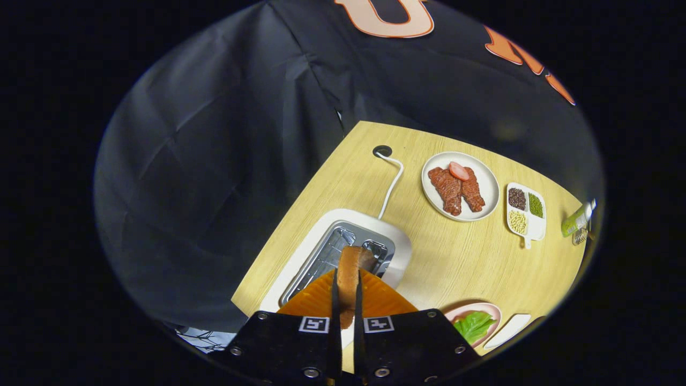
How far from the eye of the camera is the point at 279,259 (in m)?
0.389

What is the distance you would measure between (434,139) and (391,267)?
18.99 inches

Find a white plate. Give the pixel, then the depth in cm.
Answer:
[482, 174], 34.9 cm

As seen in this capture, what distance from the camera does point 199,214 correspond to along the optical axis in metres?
0.507

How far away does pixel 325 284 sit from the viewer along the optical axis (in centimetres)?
11.3

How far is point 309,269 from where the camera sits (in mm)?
188

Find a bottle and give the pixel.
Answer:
[578, 221]

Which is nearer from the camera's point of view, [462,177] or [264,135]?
[462,177]

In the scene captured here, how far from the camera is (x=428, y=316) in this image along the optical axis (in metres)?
0.062

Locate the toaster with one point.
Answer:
(327, 246)

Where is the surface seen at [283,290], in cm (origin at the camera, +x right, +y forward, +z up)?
(-7.8, 17.3, -12.4)

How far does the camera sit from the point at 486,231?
0.949ft

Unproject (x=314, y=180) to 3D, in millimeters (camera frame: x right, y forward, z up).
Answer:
(-98, 500, 65)

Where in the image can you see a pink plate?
[485, 308]

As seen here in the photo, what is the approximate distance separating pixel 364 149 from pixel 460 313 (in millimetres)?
533

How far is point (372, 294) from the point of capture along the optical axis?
9.8 centimetres

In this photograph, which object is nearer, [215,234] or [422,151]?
[422,151]

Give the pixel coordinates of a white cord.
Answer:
[392, 185]

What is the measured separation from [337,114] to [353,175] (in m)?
0.559

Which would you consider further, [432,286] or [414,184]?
[414,184]

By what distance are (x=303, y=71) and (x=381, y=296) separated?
0.894 meters

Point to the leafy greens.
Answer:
(472, 325)

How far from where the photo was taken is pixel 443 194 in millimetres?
346
